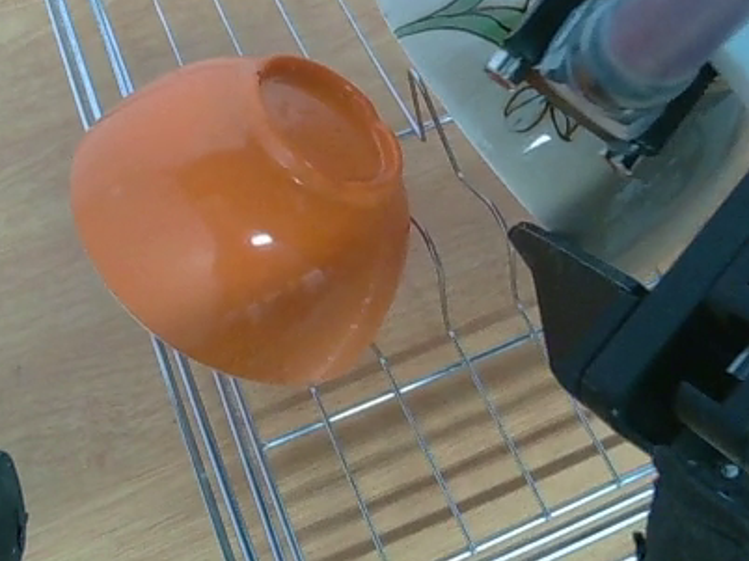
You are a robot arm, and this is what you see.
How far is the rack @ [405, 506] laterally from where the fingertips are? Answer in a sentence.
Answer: Measured left/right from the fingertips, the rack @ [405, 506] sits 3.0 centimeters right.
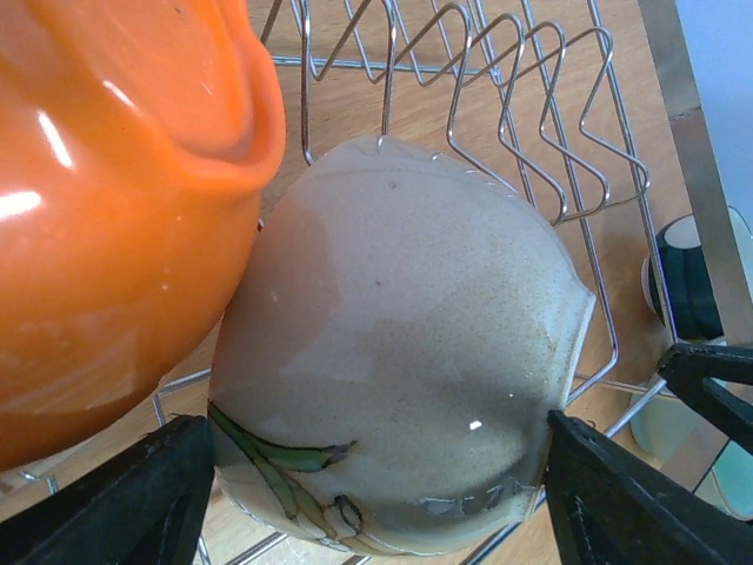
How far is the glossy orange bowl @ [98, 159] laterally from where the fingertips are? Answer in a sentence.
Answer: Measured left/right from the fingertips, the glossy orange bowl @ [98, 159] sits 3.1 centimeters left.
